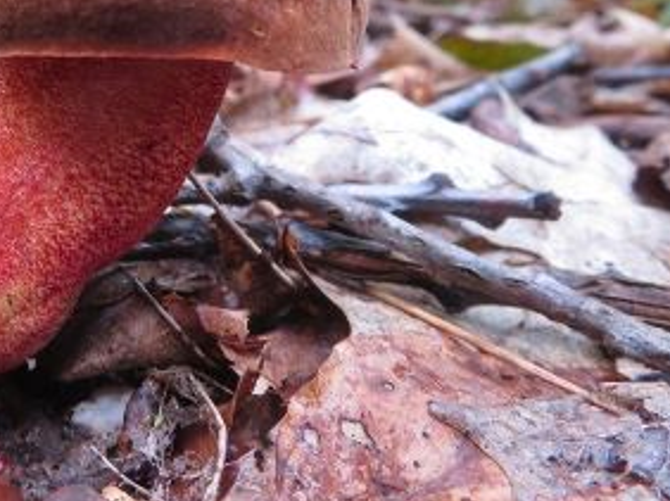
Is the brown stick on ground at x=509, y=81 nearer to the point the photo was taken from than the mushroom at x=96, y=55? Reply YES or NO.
NO
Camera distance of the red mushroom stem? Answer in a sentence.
In this image, the depth of the red mushroom stem is roughly 8.8 inches.
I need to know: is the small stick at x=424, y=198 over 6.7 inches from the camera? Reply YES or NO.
YES
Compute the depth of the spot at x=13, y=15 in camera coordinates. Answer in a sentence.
From the lens, the spot at x=13, y=15 is about 7.9 inches away.
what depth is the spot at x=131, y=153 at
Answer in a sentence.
The distance from the camera to the spot at x=131, y=153 is 8.9 inches.
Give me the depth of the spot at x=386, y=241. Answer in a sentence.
The picture puts the spot at x=386, y=241 at a depth of 9.6 inches.
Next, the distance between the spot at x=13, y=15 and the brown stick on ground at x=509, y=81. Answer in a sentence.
The distance from the spot at x=13, y=15 to the brown stick on ground at x=509, y=81 is 8.2 inches.
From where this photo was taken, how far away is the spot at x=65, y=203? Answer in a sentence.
The picture puts the spot at x=65, y=203 at a depth of 8.9 inches.
